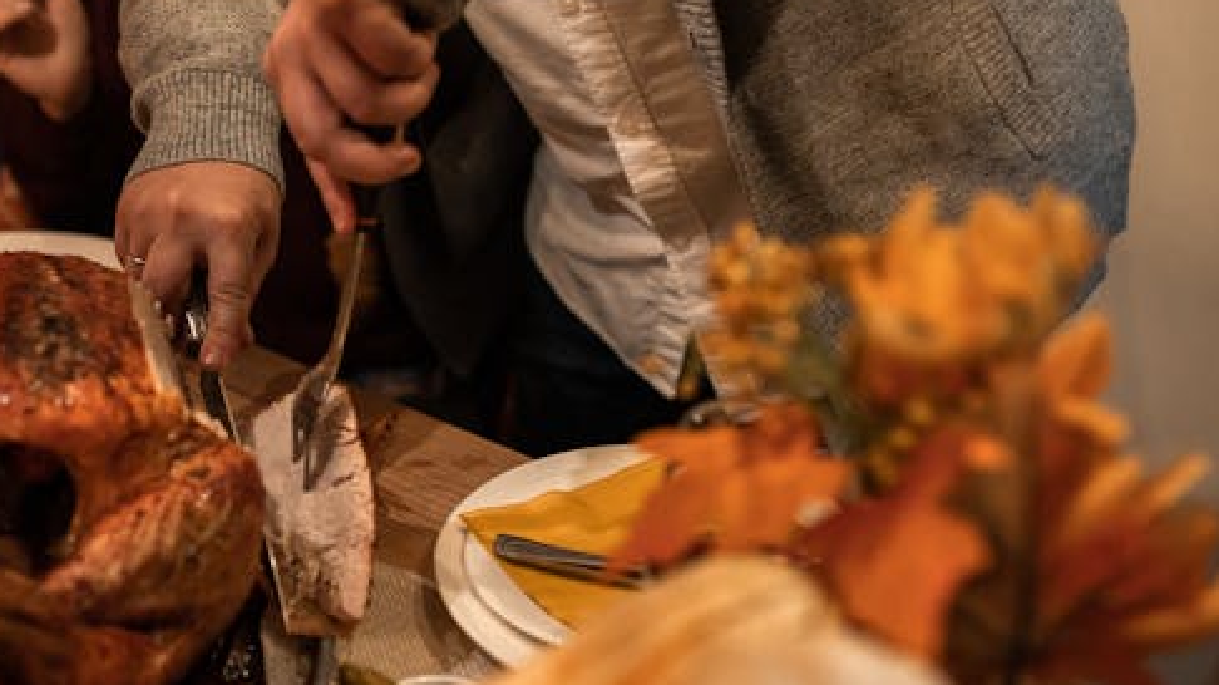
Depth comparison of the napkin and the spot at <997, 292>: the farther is the napkin.
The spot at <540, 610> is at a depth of 1.3 m.
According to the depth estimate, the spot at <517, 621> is 1.3 m from the camera.
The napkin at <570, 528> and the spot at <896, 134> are 0.3 m apart.
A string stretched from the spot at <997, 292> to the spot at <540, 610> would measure 0.4 m.
